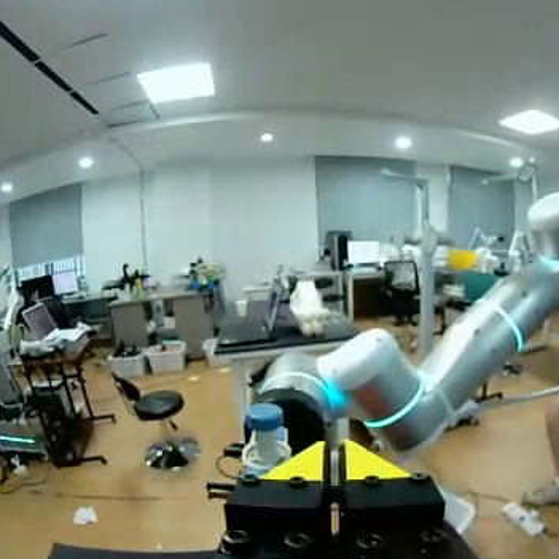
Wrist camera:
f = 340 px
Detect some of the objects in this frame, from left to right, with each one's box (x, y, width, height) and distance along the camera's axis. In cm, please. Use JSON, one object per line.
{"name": "computer monitor", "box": [53, 271, 27, 24], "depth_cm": 397.4}
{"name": "white plastic bin", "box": [107, 352, 40, 27], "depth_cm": 287.4}
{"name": "black office chair", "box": [113, 376, 88, 95], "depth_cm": 180.2}
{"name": "white plastic bin", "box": [145, 341, 41, 33], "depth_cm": 304.7}
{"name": "laptop", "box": [218, 277, 69, 69], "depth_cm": 168.8}
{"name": "computer monitor", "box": [263, 277, 22, 57], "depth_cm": 176.8}
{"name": "computer monitor", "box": [347, 240, 32, 26], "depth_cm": 509.2}
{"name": "black office chair", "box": [384, 260, 36, 66], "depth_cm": 420.8}
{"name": "white power strip", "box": [503, 502, 42, 35], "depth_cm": 111.2}

